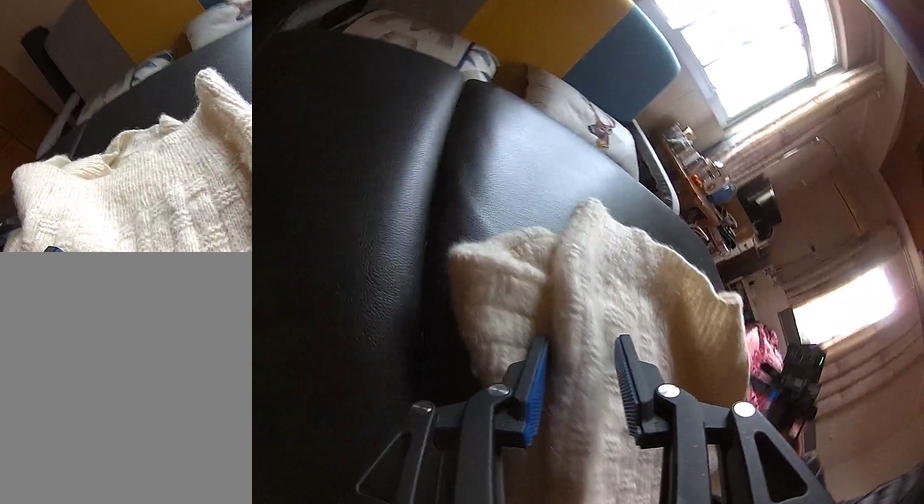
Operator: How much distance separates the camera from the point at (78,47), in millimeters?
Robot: 1111 millimeters.
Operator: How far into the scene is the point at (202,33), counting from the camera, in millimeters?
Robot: 695 millimeters.
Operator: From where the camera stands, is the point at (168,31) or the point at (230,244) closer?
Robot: The point at (230,244).
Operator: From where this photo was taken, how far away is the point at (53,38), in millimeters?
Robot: 1155 millimeters.
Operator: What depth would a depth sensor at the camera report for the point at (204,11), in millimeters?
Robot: 795 millimeters.
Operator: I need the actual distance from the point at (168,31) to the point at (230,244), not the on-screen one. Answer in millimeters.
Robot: 914 millimeters.
